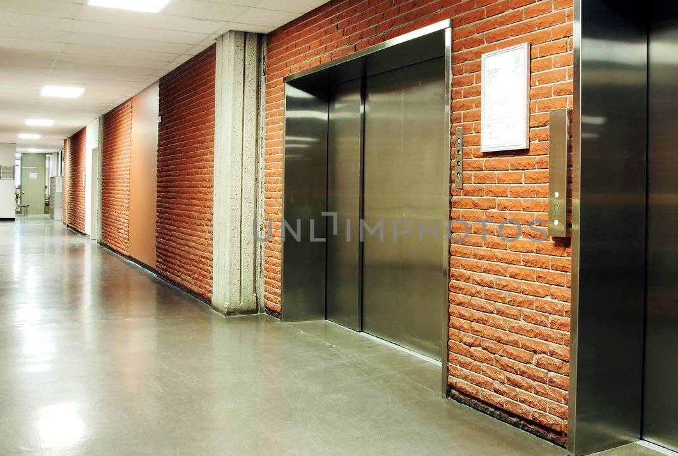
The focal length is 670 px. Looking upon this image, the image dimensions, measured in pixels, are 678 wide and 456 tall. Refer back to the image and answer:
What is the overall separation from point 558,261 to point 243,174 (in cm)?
439

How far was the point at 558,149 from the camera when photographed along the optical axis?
325cm

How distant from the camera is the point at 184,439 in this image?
357cm

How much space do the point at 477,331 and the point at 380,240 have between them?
2.09 metres

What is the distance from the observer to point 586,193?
3.21 meters

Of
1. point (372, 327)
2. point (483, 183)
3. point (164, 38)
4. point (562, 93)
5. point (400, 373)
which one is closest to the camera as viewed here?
point (562, 93)

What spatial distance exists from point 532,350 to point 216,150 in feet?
15.4

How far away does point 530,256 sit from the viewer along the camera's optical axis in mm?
3532

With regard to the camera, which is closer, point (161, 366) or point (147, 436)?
point (147, 436)

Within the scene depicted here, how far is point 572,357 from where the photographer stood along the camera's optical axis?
3.23m

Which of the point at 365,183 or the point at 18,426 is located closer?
the point at 18,426

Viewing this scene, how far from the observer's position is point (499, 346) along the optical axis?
376 centimetres

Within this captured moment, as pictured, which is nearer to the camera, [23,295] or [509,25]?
[509,25]

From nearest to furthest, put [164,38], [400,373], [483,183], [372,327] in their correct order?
1. [483,183]
2. [400,373]
3. [372,327]
4. [164,38]

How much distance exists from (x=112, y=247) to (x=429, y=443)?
490 inches

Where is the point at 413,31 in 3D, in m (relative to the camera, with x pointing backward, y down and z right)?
(-4.51, -1.33, 0.51)

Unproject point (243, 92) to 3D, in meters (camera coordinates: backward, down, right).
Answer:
(-7.05, -1.40, -0.98)

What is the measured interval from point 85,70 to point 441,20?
675 centimetres

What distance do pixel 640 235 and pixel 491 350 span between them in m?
1.06

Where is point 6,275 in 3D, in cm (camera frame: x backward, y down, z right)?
(-1023, 69, -481)

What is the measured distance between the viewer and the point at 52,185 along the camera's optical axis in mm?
28981

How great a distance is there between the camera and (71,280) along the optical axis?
386 inches

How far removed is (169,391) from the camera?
174 inches
